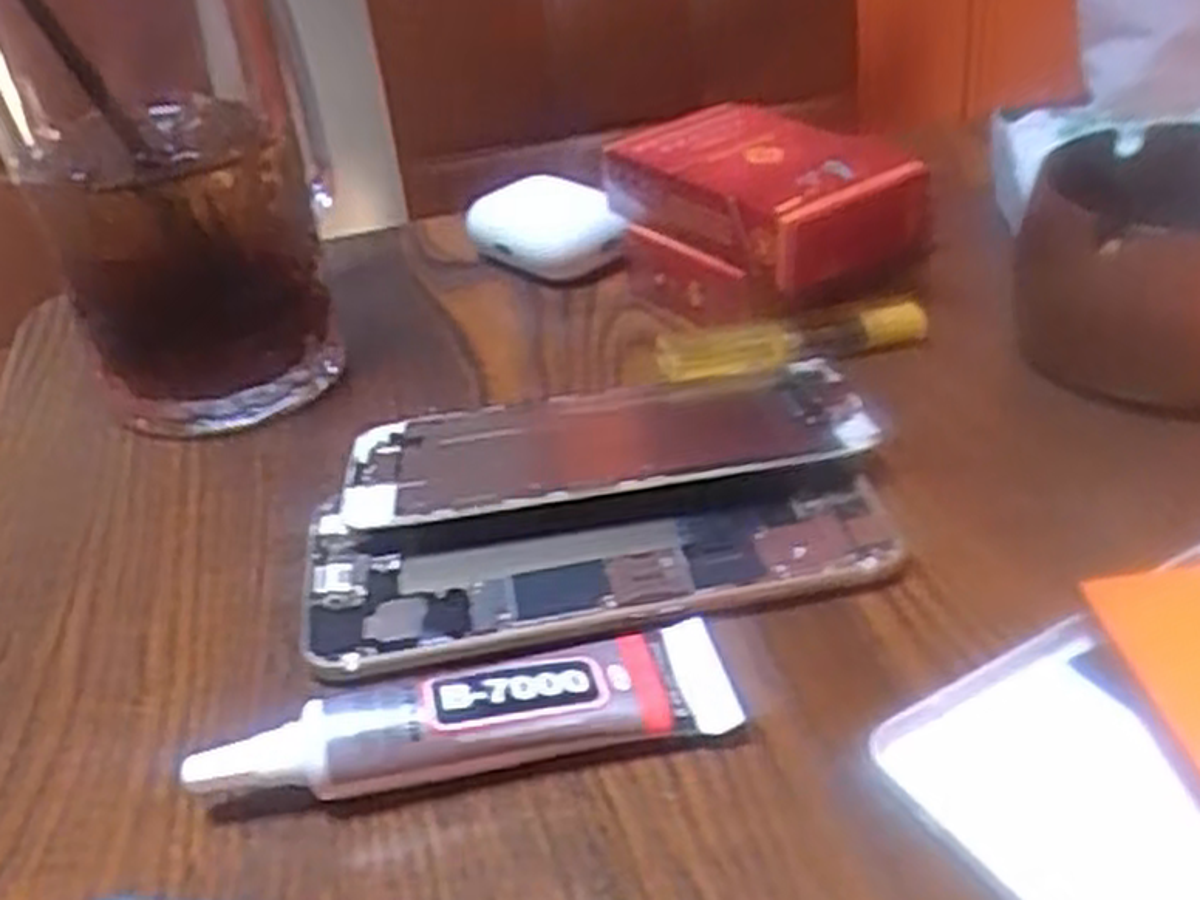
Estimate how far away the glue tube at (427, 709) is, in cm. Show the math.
Endpoints: (179, 767), (729, 673)
True size: about 11.0 cm
Apparent size = sqrt((729 - 179)^2 + (767 - 673)^2) = 558 px
Focal length: about 1190 px
Distance = focal length * true size / apparent size = 1190 * 11.0 / 558 = 23.5 cm
